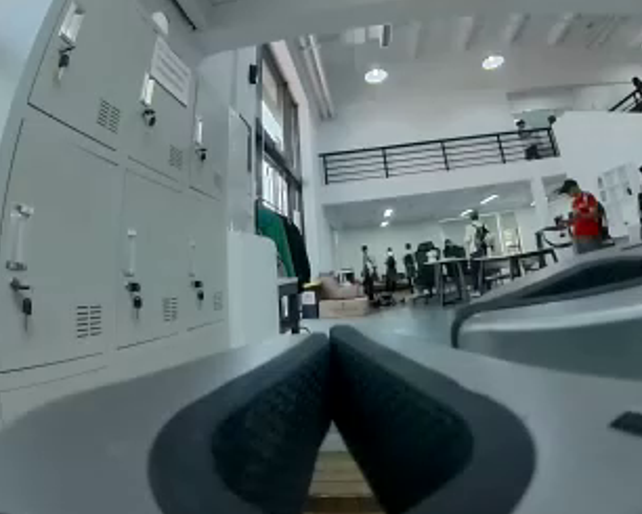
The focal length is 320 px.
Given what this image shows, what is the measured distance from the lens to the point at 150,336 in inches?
30.12

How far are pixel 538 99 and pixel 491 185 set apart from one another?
7.378 feet

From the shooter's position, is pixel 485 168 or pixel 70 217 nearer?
pixel 70 217

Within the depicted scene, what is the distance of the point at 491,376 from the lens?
79mm

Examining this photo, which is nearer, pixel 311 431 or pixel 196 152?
pixel 311 431

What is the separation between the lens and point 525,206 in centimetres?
552.2

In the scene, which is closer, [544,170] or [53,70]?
[53,70]

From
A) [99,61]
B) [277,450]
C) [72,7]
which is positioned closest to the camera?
[277,450]

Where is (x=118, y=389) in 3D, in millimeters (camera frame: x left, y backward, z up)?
(52, -77, -37)

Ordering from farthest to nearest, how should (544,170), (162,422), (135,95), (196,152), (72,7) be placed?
(544,170) > (196,152) > (135,95) > (72,7) > (162,422)

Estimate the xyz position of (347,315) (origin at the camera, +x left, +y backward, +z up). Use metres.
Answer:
(-0.417, -5.224, -0.955)

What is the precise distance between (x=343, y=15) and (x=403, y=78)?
4.50 m

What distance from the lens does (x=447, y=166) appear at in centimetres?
553.1

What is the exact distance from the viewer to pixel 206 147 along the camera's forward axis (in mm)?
1062

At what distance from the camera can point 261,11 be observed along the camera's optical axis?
1586 millimetres

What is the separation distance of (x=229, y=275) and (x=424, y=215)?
5.30 meters

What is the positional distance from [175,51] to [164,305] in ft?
2.56

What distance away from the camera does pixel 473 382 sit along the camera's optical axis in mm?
77

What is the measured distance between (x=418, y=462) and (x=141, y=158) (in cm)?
85.8

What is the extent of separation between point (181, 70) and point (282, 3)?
1213 millimetres

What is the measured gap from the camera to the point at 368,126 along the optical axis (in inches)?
225.02

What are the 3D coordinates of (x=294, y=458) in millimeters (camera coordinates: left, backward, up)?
(8, -99, -65)

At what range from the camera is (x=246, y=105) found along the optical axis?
2.63 meters
